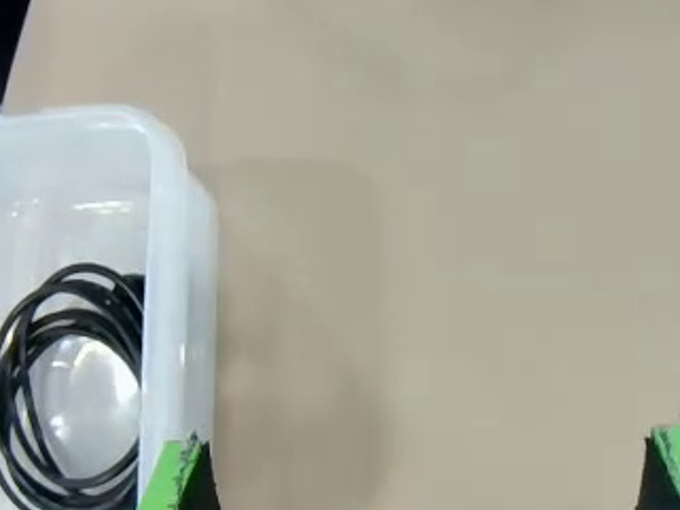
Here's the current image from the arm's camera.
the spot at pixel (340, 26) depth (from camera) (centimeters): 51.3
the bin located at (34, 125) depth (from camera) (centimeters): 42.5
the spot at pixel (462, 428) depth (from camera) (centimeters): 44.4
